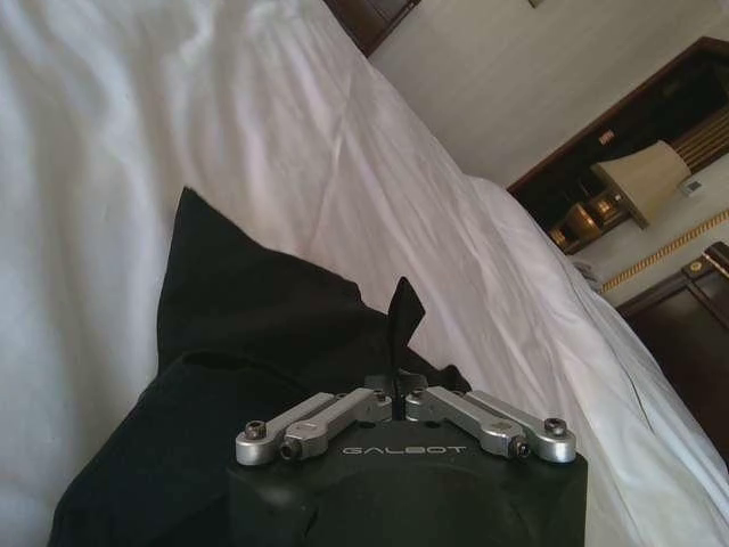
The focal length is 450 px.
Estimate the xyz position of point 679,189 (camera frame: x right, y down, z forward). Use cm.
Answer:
(171.0, -48.9, 242.9)

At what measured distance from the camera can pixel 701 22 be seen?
302.2 cm

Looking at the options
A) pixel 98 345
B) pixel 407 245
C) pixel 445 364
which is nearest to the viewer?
pixel 98 345

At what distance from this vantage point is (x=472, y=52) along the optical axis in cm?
314.2

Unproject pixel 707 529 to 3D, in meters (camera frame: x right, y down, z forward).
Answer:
(0.493, 0.361, 0.644)

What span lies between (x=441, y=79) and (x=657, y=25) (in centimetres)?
148.3

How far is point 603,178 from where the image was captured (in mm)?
2368

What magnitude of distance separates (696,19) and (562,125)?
101.8 centimetres

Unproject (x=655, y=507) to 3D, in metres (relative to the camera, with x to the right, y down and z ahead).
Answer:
(0.439, 0.347, 0.675)

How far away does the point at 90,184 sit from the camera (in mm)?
255

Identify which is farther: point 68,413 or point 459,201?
point 459,201

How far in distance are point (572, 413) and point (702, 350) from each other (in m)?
1.535

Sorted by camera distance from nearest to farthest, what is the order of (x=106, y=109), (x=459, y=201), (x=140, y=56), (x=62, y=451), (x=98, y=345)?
(x=62, y=451), (x=98, y=345), (x=106, y=109), (x=140, y=56), (x=459, y=201)

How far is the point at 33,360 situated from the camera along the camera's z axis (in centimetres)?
17.9

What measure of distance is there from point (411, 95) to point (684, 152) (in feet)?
5.819

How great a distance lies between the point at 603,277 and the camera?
2.434m

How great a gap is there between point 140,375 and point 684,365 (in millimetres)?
2243

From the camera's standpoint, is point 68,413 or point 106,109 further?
point 106,109

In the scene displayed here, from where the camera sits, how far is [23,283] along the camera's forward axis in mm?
193

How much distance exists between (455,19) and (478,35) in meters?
0.201

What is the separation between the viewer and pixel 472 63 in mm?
3180

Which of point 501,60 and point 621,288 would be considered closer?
point 621,288

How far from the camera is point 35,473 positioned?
0.160 metres
